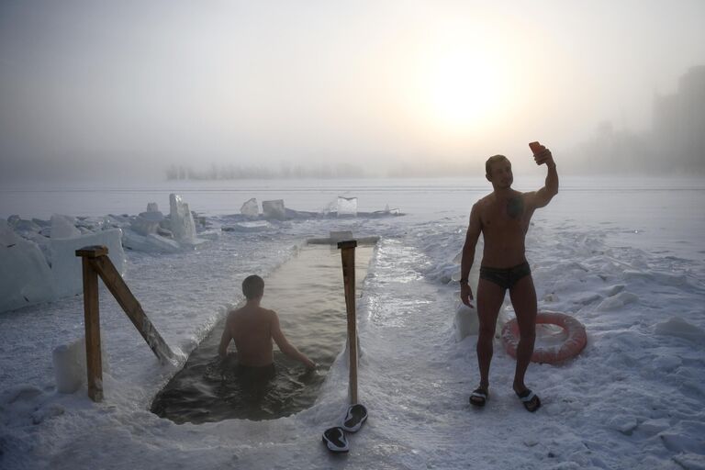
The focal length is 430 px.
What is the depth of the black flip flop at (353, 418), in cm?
285.9
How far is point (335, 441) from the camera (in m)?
2.617
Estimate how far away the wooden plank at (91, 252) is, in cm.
309.0
